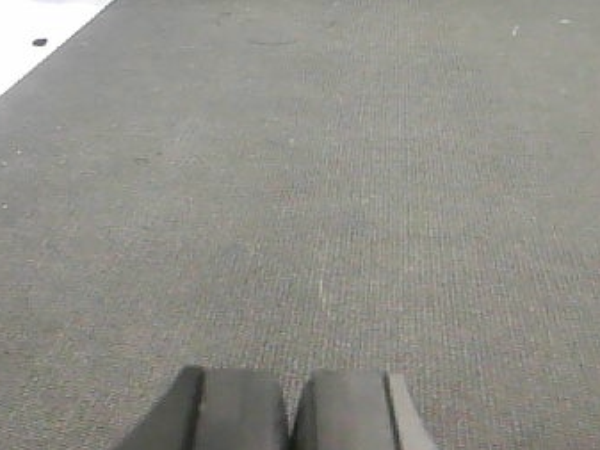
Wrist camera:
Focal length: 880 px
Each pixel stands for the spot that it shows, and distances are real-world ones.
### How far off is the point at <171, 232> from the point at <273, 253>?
Roughly 5.4 centimeters in a straight line.

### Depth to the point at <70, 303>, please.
36.7 centimeters.

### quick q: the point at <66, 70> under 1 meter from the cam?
yes

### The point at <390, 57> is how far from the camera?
The depth is 69.6 centimeters.

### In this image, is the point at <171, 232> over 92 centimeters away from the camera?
no

